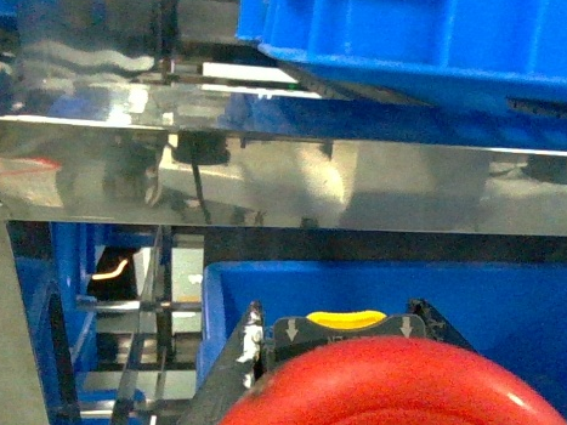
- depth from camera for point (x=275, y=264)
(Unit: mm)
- 521 mm
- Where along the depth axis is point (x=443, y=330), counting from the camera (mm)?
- 85 mm
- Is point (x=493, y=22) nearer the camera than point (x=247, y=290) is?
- Yes
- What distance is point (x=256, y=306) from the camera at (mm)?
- 98 mm
